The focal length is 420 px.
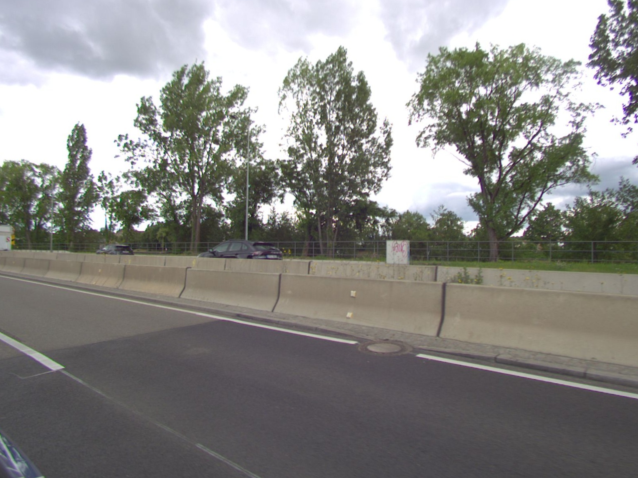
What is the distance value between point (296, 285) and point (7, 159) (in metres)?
89.7

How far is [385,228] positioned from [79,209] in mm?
54378

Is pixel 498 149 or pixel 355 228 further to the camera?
pixel 355 228

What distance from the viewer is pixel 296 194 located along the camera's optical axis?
37.2 m

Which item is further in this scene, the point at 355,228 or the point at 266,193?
the point at 266,193

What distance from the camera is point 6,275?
16629 millimetres

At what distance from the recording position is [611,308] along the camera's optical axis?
4638 millimetres

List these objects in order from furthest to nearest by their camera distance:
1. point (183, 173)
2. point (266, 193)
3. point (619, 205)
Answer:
point (183, 173) → point (266, 193) → point (619, 205)

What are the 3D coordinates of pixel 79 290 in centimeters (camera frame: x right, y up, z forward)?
(-653, -138, 1160)

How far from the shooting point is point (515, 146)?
103 feet

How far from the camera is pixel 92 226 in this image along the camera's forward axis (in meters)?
73.9

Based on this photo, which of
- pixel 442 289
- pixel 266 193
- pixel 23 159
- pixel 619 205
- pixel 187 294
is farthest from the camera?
pixel 23 159

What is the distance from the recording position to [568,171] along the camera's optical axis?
28404mm

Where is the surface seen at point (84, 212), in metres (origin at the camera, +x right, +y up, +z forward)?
(-38.27, 4.15, 69.36)

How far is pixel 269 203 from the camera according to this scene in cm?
4401

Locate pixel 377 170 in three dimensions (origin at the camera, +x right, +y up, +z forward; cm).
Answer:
(520, 590, 3685)

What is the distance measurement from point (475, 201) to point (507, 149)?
512 cm

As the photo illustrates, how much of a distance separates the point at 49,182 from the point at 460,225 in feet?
253

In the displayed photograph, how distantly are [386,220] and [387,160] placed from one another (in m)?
5.18

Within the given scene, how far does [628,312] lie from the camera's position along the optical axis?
4535 mm

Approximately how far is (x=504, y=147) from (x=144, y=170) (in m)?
38.8

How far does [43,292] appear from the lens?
11239 mm

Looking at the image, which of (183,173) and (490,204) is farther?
(183,173)
